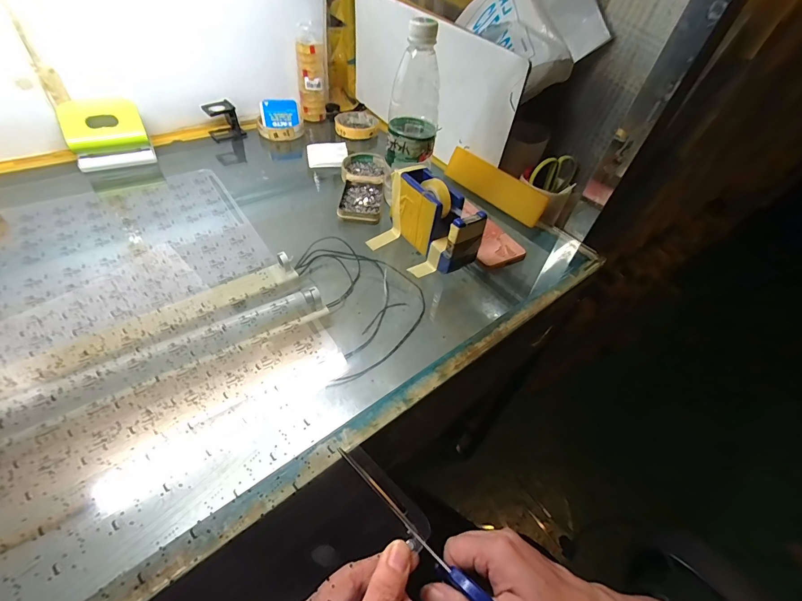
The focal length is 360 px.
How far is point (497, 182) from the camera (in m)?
0.57
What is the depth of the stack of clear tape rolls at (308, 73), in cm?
68.9
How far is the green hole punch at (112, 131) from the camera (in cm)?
53.5
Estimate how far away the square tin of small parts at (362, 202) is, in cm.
52.9
